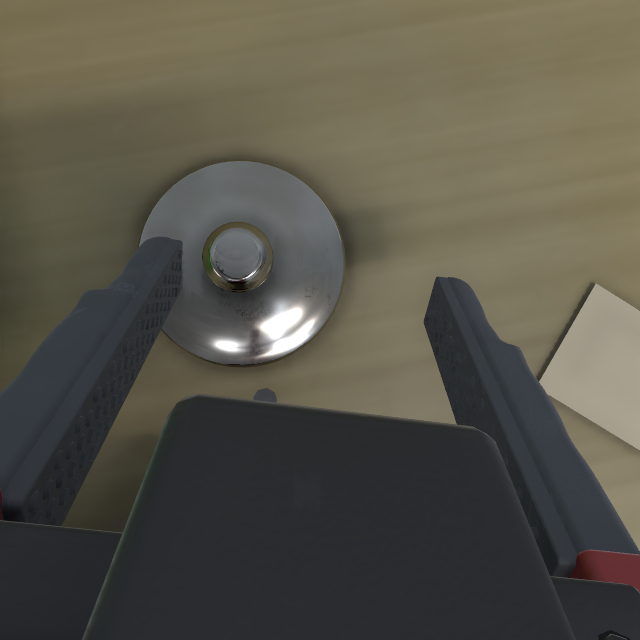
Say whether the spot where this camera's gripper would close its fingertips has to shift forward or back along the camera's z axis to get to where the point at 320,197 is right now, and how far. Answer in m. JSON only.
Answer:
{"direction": "forward", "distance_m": 0.046}

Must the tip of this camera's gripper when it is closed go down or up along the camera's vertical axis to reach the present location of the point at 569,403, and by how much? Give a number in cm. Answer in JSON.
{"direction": "down", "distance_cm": 4.6}

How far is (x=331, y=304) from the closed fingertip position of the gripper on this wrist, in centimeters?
4.6

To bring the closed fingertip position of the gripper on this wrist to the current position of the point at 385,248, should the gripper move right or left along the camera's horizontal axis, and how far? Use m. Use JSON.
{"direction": "right", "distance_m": 0.031}

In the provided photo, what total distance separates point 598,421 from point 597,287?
0.183 feet

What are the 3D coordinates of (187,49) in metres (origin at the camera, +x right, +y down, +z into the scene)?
(-0.053, -0.109, 0.217)

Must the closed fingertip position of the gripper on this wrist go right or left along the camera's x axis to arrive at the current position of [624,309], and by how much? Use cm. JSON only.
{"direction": "right", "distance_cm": 13.1}

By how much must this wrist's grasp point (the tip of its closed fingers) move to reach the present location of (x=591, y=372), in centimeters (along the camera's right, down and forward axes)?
(11.5, 3.3, 5.4)

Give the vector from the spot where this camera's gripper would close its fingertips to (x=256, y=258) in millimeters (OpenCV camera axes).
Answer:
(-18, -10, 19)

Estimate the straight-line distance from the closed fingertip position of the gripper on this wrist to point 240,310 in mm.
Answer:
47

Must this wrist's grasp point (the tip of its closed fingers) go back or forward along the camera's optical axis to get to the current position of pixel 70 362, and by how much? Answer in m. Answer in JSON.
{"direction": "back", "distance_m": 0.067}

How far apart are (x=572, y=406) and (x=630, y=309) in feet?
0.156

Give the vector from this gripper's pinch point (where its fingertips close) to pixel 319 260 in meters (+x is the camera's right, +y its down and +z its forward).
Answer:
(0.004, -0.011, 0.042)

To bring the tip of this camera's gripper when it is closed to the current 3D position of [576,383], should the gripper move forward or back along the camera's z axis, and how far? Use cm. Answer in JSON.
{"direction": "forward", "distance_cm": 5.5}

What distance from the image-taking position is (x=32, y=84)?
21.3 centimetres

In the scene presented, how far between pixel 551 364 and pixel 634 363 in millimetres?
34

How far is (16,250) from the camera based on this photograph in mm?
212

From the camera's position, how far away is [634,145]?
230 mm

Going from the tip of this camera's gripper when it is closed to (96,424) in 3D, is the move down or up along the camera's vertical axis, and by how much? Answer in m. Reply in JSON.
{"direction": "down", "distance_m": 0.032}

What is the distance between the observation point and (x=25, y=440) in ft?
0.273
